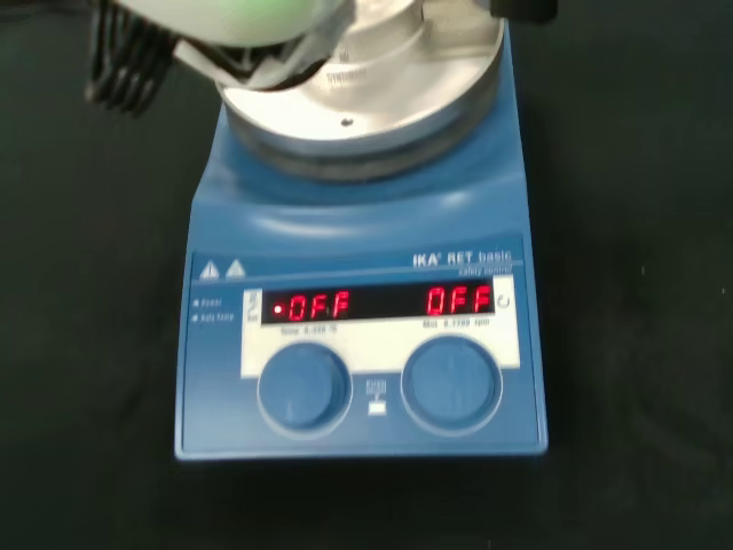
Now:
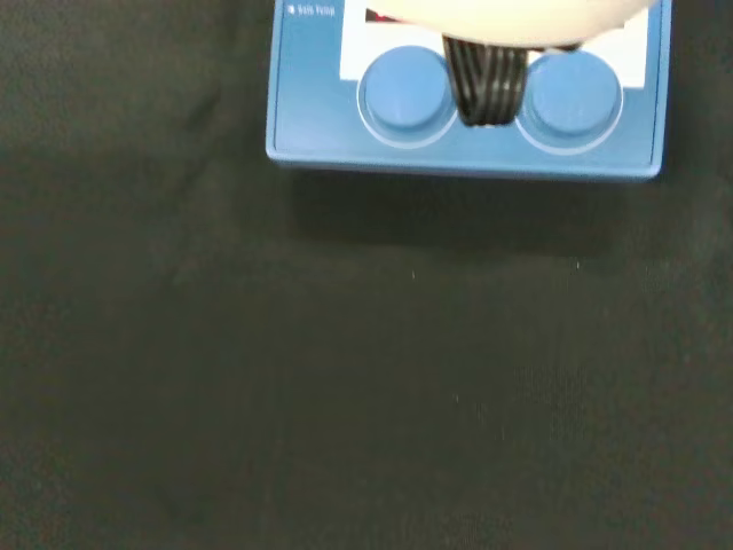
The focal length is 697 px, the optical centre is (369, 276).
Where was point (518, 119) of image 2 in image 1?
[407, 406]
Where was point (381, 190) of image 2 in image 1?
[294, 474]
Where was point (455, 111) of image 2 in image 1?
[348, 402]
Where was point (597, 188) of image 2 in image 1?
[501, 456]
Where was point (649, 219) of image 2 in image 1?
[554, 487]
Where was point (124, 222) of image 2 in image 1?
[45, 529]
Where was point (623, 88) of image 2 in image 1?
[501, 369]
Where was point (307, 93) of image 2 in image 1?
[211, 393]
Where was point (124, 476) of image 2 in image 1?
out of view
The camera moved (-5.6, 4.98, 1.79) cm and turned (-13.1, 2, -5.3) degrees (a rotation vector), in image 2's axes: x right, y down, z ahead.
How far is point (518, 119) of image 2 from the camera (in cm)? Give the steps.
In image 1: (407, 406)
Lens distortion: small
With the camera's turn undone = (407, 406) rotated by (13.1, -2, 5.3) degrees = (378, 247)
Parallax in x = 378 - 518 = -140 px
Pixels from centre = 378 - 369 = 9 px
Depth = (focal length × move right - pixels from centre × move ahead) / parallax = (697 × (-5.6) - 9 × 1.79) / (-140) = (-3903.2 - 16.11) / (-140) = -3919.31 / (-140) = 28.0 cm
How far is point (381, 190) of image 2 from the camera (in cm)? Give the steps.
In image 1: (294, 474)
Lens distortion: small
With the camera's turn undone = (294, 474) rotated by (13.1, -2, 5.3) degrees = (262, 302)
Parallax in x = 262 - 381 = -119 px
Pixels from centre = 262 - 369 = -107 px
Depth = (focal length × move right - pixels from centre × move ahead) / parallax = (697 × (-5.6) - (-107) × 1.79) / (-119) = (-3903.2 - (-191.53)) / (-119) = -3711.67 / (-119) = 31.2 cm
